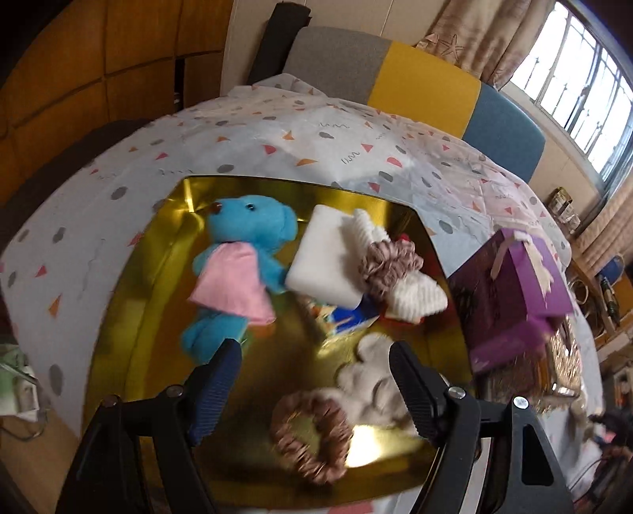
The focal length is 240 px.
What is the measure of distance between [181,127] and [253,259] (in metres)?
0.465

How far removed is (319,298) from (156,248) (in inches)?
6.30

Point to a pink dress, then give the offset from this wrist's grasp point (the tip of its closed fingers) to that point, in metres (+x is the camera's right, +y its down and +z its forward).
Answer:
(241,260), offset (-0.056, -0.047, 0.051)

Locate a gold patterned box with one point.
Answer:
(554,364)

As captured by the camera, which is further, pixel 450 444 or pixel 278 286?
pixel 278 286

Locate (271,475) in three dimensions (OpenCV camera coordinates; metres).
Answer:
(-0.031, 0.141, 0.127)

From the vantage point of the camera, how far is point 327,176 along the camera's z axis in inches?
13.32

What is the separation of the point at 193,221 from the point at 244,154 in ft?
0.566

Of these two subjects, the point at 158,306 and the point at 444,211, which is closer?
the point at 158,306

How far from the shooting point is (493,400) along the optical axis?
170mm

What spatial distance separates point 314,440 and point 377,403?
0.177 feet

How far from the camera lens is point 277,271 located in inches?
7.46

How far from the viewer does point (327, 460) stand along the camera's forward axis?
0.131 meters

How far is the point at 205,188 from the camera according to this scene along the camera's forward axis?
24.4cm

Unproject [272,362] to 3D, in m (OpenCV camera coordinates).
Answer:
(-0.033, 0.068, 0.180)

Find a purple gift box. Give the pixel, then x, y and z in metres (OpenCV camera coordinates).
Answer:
(510,292), at (0.152, 0.012, 0.142)

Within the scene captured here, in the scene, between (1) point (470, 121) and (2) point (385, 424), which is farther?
(1) point (470, 121)

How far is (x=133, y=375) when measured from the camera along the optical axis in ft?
0.474

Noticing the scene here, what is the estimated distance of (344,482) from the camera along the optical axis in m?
0.130

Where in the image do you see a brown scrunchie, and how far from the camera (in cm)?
(392, 260), 16.1 cm

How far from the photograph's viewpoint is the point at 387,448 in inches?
5.98

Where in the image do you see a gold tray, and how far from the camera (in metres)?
[131,301], 0.156 metres

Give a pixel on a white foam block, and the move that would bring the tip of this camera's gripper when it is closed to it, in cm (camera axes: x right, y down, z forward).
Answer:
(328, 256), offset (1.1, -5.0, 5.6)
